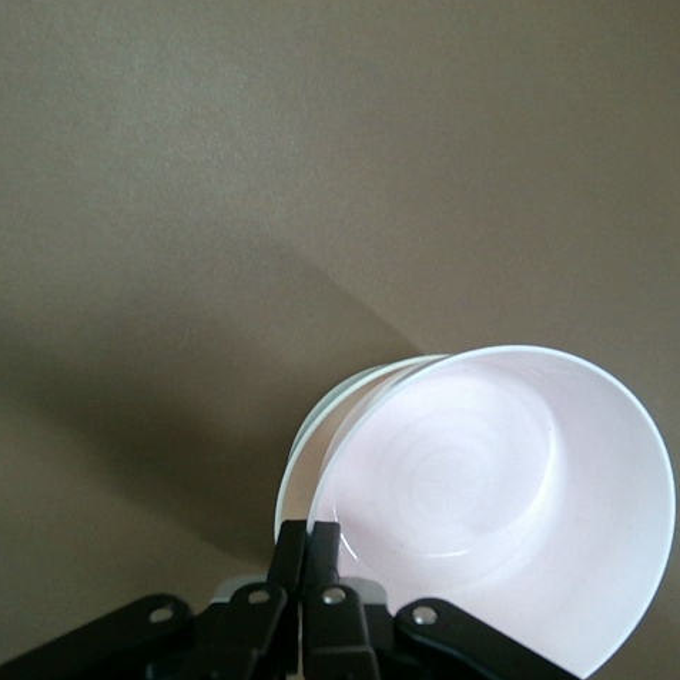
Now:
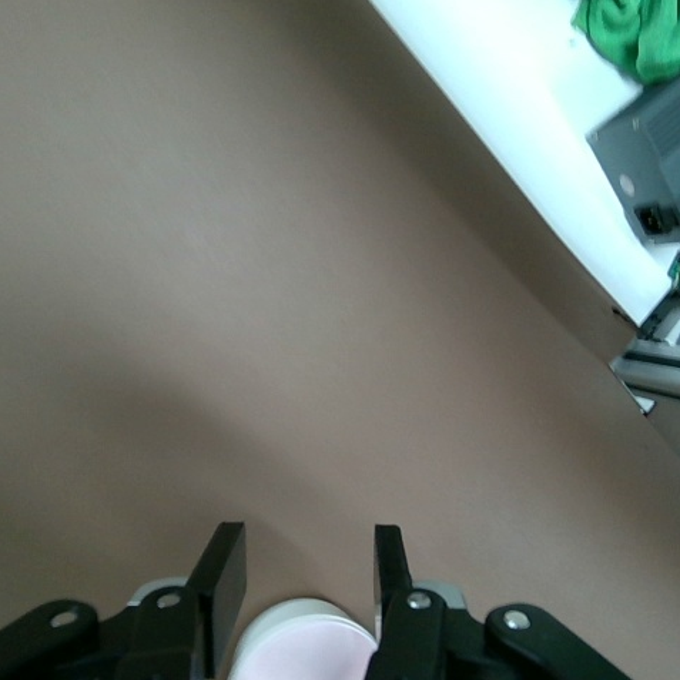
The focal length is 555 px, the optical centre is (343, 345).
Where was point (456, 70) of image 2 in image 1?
out of view
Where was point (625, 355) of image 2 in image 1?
out of view
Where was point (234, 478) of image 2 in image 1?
[252, 107]
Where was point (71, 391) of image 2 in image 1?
out of view
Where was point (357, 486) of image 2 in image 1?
[483, 137]
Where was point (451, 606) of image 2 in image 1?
on the gripper
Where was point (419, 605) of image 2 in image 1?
on the gripper
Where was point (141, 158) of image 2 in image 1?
out of view
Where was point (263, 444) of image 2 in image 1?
[301, 37]
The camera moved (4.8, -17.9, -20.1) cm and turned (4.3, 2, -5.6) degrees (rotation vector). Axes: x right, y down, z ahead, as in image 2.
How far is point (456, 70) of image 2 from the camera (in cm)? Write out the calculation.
Same point in image 1: out of view, so can't triangulate
Estimated depth ≈ 43.2 cm
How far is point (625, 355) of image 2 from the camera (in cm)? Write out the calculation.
Same point in image 1: out of view, so can't triangulate
Estimated depth ≈ 49.8 cm
